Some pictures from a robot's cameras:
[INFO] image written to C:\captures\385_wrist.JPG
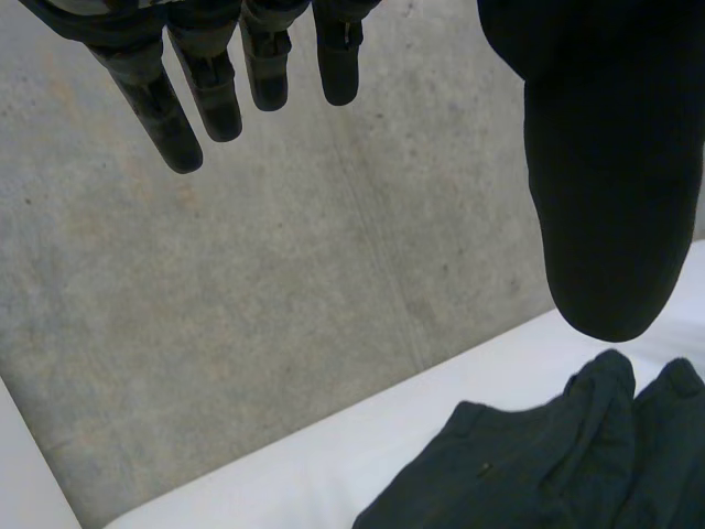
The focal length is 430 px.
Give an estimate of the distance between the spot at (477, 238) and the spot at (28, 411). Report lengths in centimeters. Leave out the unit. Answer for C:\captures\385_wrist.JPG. 73.5
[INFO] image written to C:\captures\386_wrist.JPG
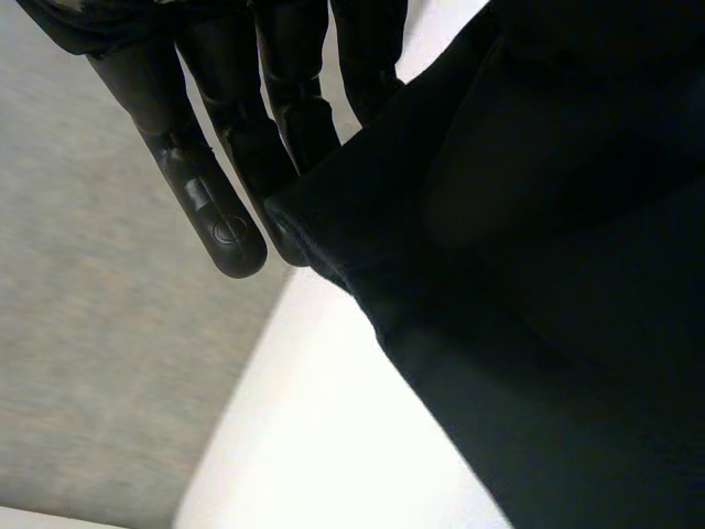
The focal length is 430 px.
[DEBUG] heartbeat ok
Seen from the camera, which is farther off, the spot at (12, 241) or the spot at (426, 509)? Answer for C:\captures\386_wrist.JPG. spot at (12, 241)
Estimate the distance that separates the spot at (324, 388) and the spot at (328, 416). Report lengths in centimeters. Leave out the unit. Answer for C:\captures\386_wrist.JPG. 3.2
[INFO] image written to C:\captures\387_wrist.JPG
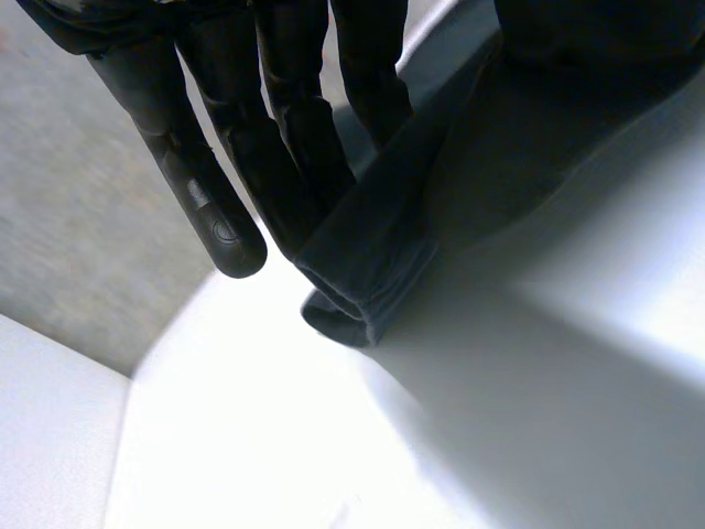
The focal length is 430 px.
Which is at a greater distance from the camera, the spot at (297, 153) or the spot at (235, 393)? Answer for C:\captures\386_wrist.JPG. spot at (235, 393)
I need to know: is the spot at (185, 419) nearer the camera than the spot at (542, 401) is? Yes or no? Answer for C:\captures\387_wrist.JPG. No
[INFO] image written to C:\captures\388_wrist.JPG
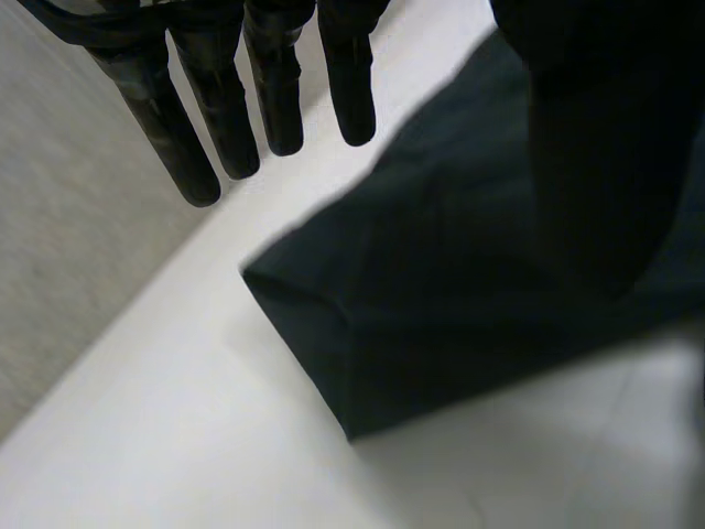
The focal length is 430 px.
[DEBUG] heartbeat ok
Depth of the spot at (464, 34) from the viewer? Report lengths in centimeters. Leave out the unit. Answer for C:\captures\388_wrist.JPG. 44.8
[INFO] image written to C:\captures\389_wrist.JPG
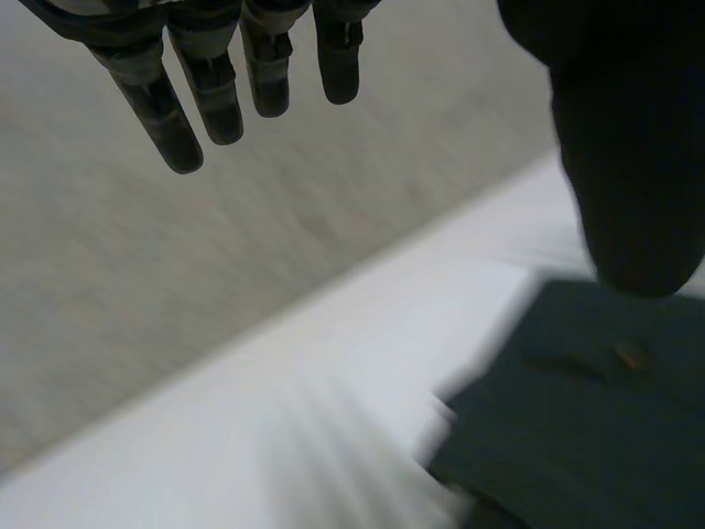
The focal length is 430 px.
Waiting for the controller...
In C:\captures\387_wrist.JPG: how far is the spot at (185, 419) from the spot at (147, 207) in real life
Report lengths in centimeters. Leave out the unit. 36.8
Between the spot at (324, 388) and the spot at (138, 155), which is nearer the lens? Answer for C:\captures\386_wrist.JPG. spot at (324, 388)
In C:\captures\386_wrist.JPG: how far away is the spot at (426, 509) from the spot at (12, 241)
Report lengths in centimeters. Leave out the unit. 51.8
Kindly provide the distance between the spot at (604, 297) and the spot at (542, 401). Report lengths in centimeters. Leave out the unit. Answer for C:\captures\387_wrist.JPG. 5.4
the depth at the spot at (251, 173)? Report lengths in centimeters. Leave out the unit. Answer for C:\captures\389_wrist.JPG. 62.0
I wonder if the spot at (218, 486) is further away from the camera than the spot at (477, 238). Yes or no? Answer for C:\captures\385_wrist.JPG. No
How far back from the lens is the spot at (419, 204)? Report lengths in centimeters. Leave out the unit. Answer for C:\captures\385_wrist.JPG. 72.0
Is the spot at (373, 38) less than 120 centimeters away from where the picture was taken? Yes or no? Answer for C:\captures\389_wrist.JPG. Yes
